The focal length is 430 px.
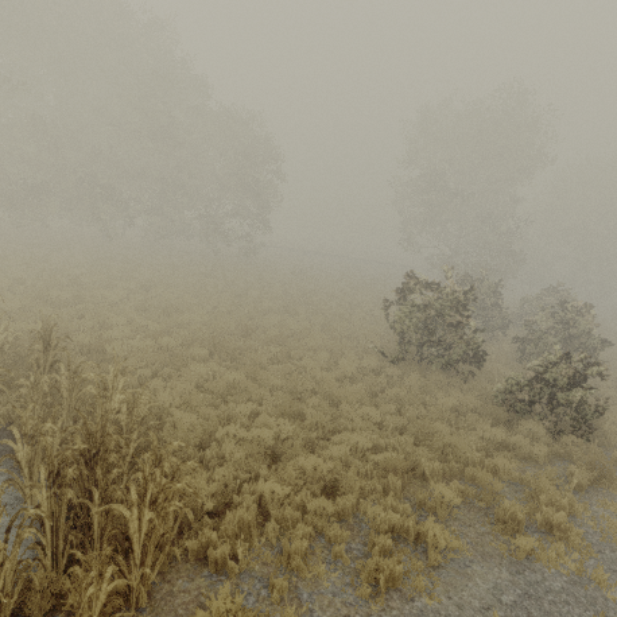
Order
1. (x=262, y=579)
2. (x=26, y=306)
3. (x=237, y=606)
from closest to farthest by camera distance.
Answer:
(x=237, y=606) → (x=262, y=579) → (x=26, y=306)

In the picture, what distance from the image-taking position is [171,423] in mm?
8977

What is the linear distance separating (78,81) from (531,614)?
33699mm

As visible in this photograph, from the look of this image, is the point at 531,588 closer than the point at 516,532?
Yes

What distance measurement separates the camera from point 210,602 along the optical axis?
4.75 metres

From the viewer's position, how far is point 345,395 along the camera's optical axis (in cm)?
1131

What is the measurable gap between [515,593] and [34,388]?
8517 mm

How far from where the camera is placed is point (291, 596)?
563cm

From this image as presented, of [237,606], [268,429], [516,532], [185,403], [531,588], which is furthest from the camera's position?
[185,403]

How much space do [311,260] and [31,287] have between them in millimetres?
31967

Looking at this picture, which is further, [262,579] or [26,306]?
[26,306]

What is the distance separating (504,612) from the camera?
603cm

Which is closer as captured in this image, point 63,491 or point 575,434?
point 63,491

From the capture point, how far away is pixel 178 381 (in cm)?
1069

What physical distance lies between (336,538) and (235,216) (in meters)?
29.3

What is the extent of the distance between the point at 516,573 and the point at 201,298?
15.2 meters

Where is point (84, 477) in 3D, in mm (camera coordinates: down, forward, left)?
(2207, 5785, 2959)
